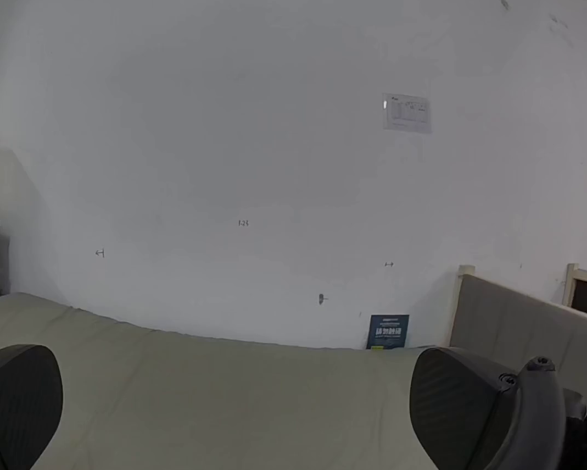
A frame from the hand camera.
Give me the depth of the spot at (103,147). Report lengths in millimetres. 1181 mm from the camera.
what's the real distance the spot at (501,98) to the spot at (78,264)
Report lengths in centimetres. That's roughly 218.7 cm.
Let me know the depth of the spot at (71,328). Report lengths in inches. 37.1 in, roughly.
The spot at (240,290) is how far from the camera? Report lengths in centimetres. About 125.0 cm from the camera.
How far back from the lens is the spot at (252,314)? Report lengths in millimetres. Roughly 1258 mm from the viewpoint.
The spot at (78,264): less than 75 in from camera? yes
